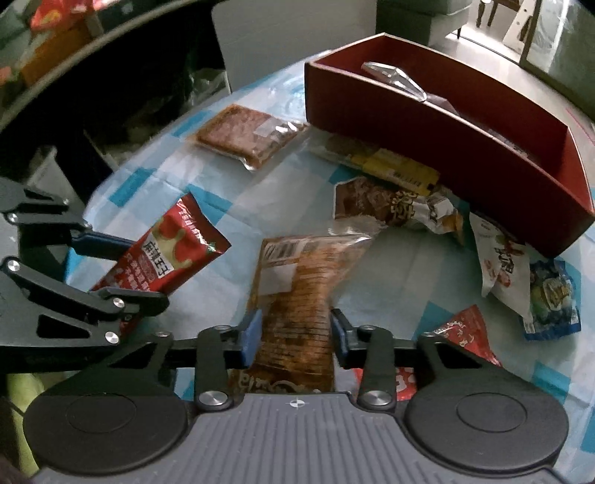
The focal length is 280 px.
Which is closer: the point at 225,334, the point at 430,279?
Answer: point at 225,334
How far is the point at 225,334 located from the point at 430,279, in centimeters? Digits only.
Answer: 14.3
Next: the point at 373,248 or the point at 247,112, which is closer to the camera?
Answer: point at 373,248
